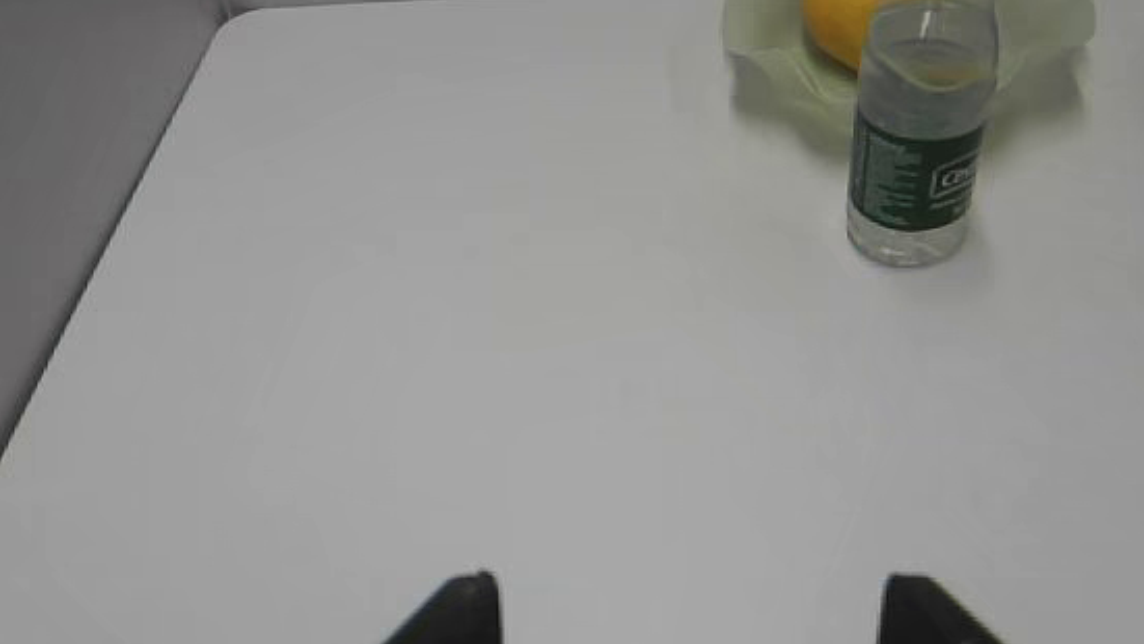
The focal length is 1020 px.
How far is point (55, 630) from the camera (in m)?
0.394
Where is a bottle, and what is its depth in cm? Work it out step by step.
Location: (933, 46)
Edges: (861, 81), (991, 93)
Size in pixels = √((991 - 861)² + (93 - 81)²) = 131 px
Physical size ≈ 5.5 cm
Depth = focal length × physical size / size in pixels = 1020 × 5.5 / 131 = 42.8 cm
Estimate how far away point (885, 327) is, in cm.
47.6
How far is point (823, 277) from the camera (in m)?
0.500
